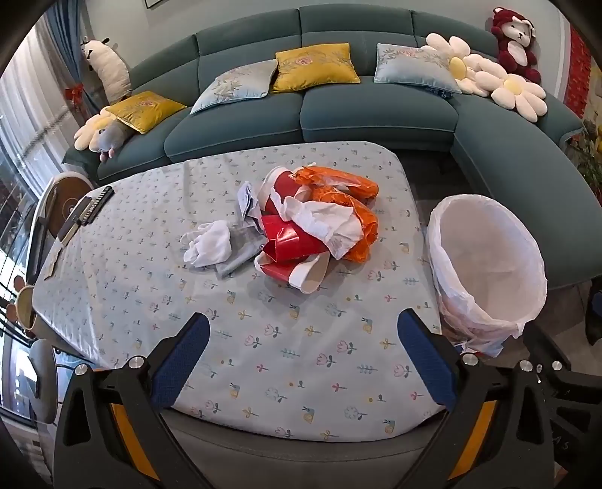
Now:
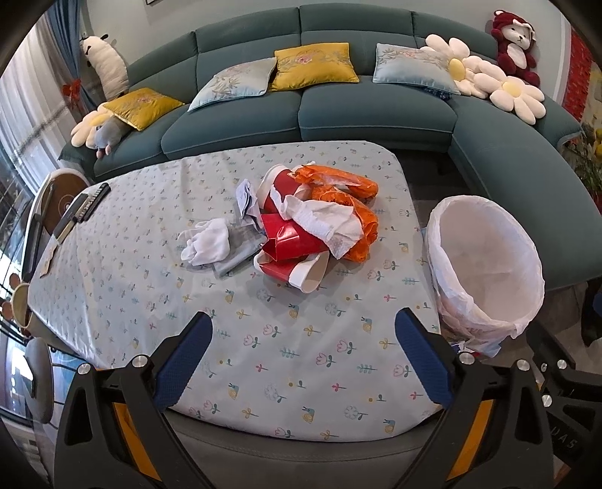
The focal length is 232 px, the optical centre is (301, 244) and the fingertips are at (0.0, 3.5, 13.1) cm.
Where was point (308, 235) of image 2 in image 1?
[307, 236]
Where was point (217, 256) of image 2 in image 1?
[219, 257]
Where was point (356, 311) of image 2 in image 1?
[357, 312]
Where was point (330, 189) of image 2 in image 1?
[331, 190]
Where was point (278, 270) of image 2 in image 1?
[279, 271]
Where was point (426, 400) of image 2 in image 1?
[428, 400]
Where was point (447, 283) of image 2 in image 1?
[448, 282]
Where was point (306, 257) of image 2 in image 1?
[306, 258]
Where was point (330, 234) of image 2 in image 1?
[330, 235]
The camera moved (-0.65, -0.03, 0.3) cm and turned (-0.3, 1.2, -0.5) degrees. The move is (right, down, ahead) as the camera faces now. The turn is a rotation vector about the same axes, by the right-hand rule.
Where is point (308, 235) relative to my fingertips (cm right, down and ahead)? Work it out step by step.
Same point in image 1: (307, 236)
Lens distortion: small
Without the rotation = (307, 236) rotated by (0.3, -1.2, 0.5) degrees = (302, 235)
Shift in x = 302 − 308 = -6 px, too small to triangulate
Depth by eye ≈ 28.1 cm
Right of the camera = (x − centre x) × depth ÷ focal length = (308 − 301) × 28.1 ÷ 232 = 0.8 cm
Down from the camera = (y − centre y) × depth ÷ focal length = (235 − 244) × 28.1 ÷ 232 = -1.1 cm
From the fingertips = (right, down, depth) − fingertips = (0.8, -1.1, 28.1) − (0.0, 3.5, 13.1) = (0.8, -4.6, 15.0) cm
Between the fingers? no
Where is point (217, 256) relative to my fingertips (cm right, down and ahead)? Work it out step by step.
Same point in image 1: (219, 257)
Lens distortion: small
Without the rotation = (219, 257) rotated by (0.3, -1.2, 0.5) degrees = (213, 255)
Shift in x = 213 − 217 = -4 px, too small to triangulate
Depth by eye ≈ 34.9 cm
Right of the camera ≈ -13.3 cm
Down from the camera ≈ 1.9 cm
From the fingertips = (right, down, depth) − fingertips = (-13.3, 1.9, 34.9) − (0.0, 3.5, 13.1) = (-13.3, -1.6, 21.8) cm
Between the fingers? no
